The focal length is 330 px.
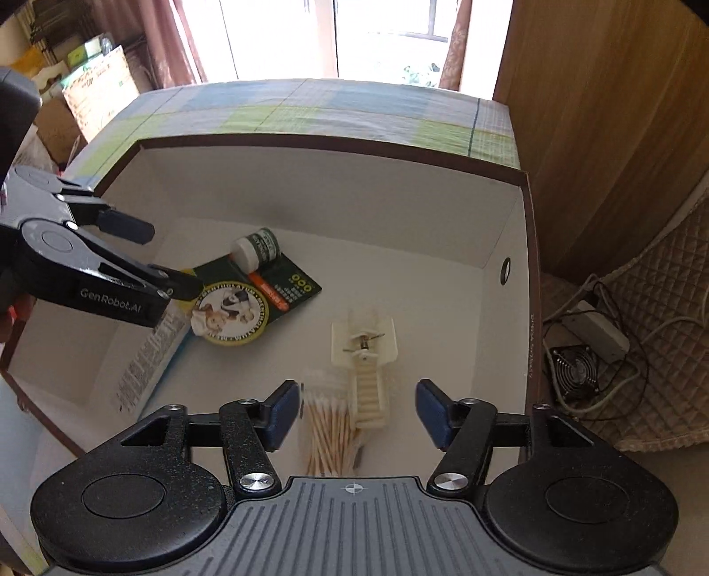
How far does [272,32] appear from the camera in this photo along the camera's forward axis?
127.4 cm

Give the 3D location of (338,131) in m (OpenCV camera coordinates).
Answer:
(-0.019, -0.237, 0.403)

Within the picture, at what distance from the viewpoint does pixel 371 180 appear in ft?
0.775

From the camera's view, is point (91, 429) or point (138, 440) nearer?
point (138, 440)

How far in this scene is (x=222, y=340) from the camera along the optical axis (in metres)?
0.237

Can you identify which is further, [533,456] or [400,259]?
[400,259]

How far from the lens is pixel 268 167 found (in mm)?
247

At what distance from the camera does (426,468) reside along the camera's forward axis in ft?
0.713

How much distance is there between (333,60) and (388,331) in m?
1.655

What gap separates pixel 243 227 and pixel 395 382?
0.217 meters

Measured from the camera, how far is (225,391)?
9.79 inches

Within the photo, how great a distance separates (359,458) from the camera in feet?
0.726

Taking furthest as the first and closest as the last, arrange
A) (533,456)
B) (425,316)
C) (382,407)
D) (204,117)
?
(204,117), (425,316), (382,407), (533,456)

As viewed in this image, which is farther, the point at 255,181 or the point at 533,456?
the point at 255,181

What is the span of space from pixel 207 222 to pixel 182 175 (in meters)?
0.067

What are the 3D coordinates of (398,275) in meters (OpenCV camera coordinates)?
(0.040, -0.028, 0.291)

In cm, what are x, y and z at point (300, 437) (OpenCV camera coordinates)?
(-3.9, 9.6, 23.1)

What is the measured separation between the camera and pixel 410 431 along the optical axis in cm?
23.0

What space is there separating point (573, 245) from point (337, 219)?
2.200 feet

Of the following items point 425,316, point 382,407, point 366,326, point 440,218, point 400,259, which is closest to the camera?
point 382,407

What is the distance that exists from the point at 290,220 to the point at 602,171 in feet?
1.976

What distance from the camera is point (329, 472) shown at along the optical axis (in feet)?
0.654

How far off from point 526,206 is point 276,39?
1851 mm
